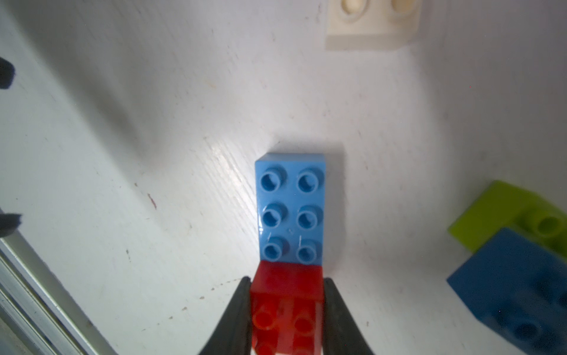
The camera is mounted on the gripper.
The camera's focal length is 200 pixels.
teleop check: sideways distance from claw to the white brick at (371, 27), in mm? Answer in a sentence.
The TCP must translate sideways to align with the white brick at (371, 27), by 31 millimeters to the right.
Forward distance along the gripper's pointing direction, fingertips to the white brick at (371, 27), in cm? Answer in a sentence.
The white brick at (371, 27) lies ahead of the gripper tips, along the gripper axis, by 2.6 centimeters.
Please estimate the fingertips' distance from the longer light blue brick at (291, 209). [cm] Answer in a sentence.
The longer light blue brick at (291, 209) is located 4.0 centimeters from the end effector's fingertips.
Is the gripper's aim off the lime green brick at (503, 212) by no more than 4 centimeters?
No
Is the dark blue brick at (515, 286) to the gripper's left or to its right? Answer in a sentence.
Relative to my fingers, the dark blue brick at (515, 286) is on my right.
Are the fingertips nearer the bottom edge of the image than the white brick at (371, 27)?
Yes.
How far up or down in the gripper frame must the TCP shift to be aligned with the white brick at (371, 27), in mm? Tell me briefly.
It's 101 millimeters up.
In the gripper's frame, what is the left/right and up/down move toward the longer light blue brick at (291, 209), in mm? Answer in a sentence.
It's 3 millimeters to the right and 40 millimeters up in the gripper's frame.
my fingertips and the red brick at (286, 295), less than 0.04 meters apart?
Yes
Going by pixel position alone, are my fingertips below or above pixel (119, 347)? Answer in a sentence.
In the frame, the fingertips are above pixel (119, 347).
